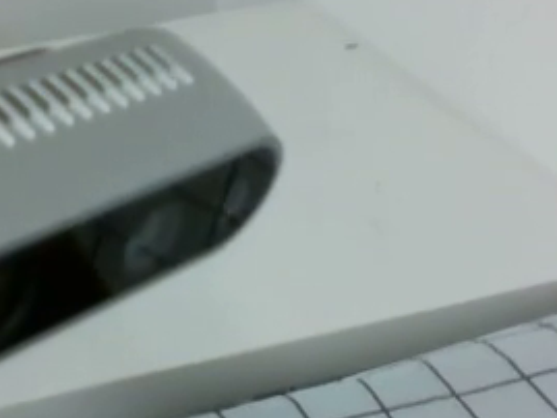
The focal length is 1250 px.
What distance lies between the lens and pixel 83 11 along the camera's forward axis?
3.929 ft

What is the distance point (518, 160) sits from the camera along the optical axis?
836 mm

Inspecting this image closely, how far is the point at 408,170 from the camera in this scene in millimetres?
831

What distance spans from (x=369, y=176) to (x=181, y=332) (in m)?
0.213

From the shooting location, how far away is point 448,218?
2.529ft

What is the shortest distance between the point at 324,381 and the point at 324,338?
29mm

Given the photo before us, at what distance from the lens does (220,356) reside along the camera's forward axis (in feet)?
2.131

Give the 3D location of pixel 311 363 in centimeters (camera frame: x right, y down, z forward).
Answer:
(1.8, 8.3, 67.3)

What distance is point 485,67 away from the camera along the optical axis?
83.6 centimetres

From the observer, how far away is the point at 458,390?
61.7 cm

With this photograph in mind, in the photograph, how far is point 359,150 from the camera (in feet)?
2.834

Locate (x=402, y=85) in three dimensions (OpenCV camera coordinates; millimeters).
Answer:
(92, -92, 968)

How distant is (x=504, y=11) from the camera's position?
80.6cm

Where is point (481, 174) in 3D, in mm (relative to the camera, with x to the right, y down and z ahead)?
(128, -21, 822)
